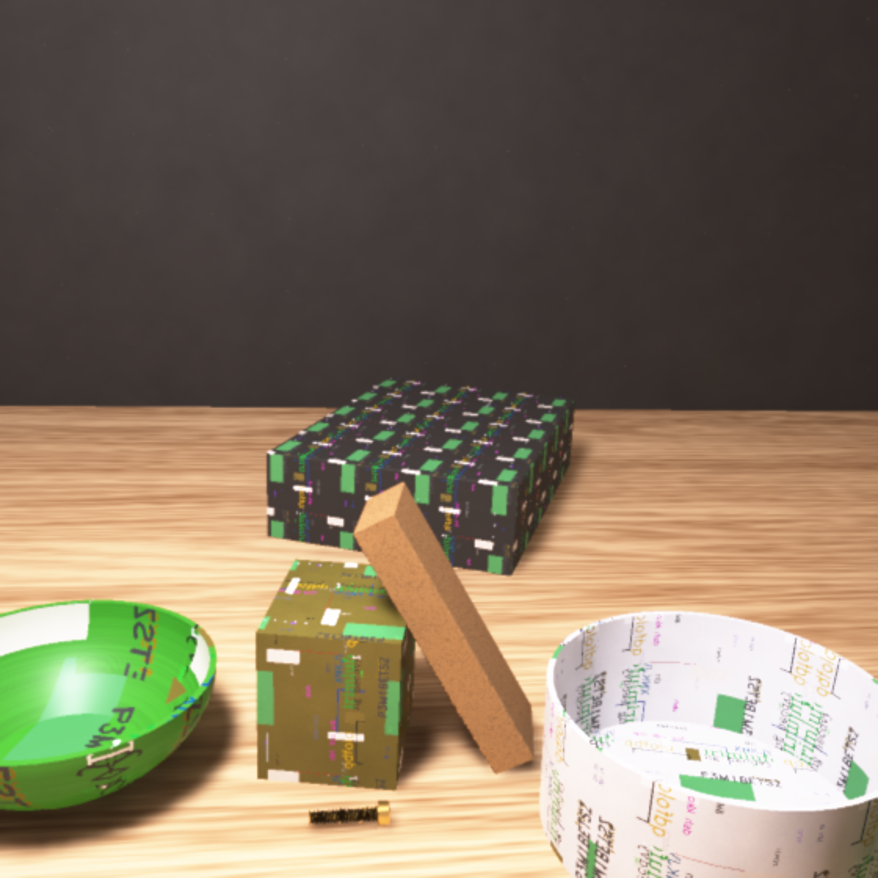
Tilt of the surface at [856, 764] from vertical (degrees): 2 degrees
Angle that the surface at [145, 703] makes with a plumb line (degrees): 51 degrees
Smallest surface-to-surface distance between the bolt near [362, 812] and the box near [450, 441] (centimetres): 24.0 centimetres
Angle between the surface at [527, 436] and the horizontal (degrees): 0 degrees
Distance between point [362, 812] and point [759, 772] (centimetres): 17.5 centimetres
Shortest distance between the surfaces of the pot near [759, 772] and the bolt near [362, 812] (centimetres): 6.1 centimetres
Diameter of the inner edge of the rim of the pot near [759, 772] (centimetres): 13.3 centimetres
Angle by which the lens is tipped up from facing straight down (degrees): 73 degrees
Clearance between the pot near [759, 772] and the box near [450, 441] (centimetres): 16.8 centimetres
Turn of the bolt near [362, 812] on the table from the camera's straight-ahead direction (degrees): 80 degrees
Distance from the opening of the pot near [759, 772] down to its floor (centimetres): 5.6 centimetres
